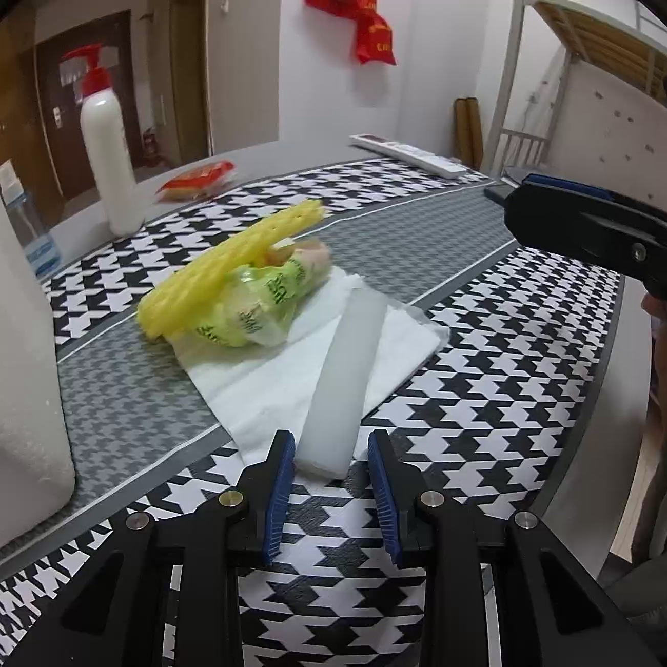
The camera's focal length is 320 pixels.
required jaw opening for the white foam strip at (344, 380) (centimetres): 2.3
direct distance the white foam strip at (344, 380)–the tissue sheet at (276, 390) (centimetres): 3.2
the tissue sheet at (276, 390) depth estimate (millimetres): 144
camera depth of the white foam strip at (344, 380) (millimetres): 146
